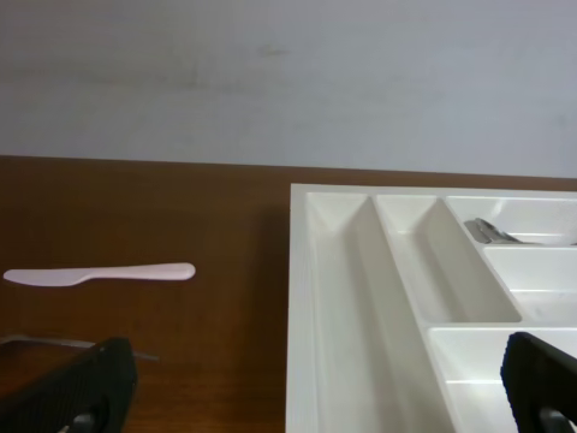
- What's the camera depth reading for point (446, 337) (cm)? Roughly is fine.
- About 27 centimetres
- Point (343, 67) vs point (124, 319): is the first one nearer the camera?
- Nope
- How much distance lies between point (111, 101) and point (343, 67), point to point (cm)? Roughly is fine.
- About 34 centimetres
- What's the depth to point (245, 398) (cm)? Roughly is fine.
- About 27 centimetres
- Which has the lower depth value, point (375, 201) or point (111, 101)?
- Point (375, 201)
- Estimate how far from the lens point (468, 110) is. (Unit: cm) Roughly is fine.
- About 57 centimetres
